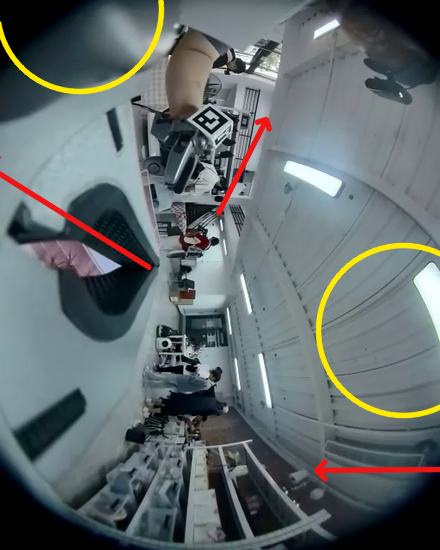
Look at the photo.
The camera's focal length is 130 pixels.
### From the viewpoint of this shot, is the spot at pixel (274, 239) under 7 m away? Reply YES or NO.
YES

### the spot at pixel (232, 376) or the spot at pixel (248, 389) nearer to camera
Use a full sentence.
Between the spot at pixel (232, 376) and the spot at pixel (248, 389), the lens is nearest to the spot at pixel (248, 389).

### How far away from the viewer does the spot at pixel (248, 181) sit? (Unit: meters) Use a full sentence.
From the look of it, the spot at pixel (248, 181) is 8.17 m from the camera.

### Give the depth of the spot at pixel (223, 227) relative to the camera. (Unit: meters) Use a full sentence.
The z-distance from the camera to the spot at pixel (223, 227) is 5.89 m.

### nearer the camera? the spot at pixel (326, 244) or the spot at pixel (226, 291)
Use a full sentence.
Of the spot at pixel (326, 244) and the spot at pixel (226, 291), nearest the camera position is the spot at pixel (326, 244).

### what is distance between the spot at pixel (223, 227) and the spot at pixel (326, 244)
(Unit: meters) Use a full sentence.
The spot at pixel (326, 244) lies at a distance from the spot at pixel (223, 227) of about 4.91 m.

